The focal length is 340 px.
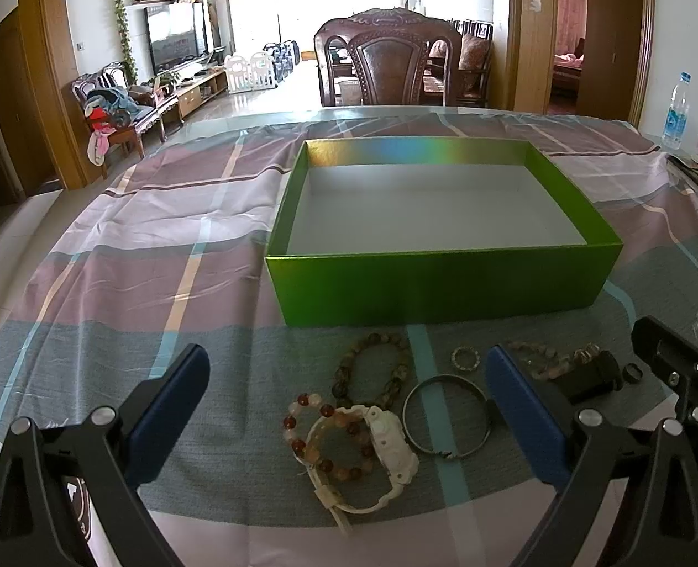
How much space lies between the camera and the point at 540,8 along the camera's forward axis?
133.2 centimetres

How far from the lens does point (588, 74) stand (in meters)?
2.118

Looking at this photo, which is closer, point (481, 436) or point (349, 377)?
point (481, 436)

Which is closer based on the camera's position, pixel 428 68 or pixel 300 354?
pixel 300 354

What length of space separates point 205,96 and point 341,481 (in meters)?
4.674

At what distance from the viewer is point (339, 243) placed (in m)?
0.334

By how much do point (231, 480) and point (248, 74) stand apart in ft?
16.445

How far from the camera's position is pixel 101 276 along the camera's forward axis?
314 mm

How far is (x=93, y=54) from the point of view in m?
2.018

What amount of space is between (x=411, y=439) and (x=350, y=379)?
61 millimetres

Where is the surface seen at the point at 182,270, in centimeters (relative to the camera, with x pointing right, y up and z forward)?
(-17.2, 1.0, 32.2)

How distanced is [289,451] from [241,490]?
1.63 inches

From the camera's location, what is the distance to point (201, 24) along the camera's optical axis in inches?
144.93

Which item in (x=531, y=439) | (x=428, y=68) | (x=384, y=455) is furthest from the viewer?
(x=428, y=68)

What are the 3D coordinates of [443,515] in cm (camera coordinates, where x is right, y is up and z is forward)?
(5.5, -13.8, 16.0)

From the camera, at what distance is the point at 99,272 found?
1.042 ft

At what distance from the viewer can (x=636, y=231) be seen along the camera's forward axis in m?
0.326

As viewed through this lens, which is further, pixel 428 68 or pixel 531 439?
pixel 428 68

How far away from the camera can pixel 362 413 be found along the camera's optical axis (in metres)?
0.182

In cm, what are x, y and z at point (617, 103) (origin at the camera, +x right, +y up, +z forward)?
(232.1, 145.6, 190.6)

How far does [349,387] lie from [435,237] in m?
0.180

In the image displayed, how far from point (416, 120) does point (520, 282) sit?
0.486 meters

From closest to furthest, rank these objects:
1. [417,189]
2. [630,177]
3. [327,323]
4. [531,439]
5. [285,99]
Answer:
[531,439] < [327,323] < [417,189] < [630,177] < [285,99]
